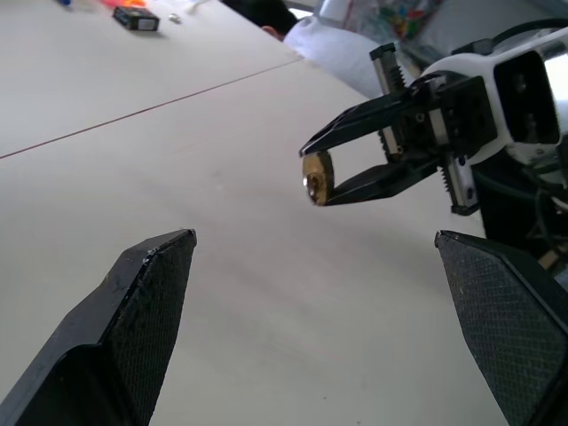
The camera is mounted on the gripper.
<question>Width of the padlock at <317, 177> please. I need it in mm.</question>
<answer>Around 15mm</answer>
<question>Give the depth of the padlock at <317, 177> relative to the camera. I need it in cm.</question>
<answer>Around 16.8cm</answer>
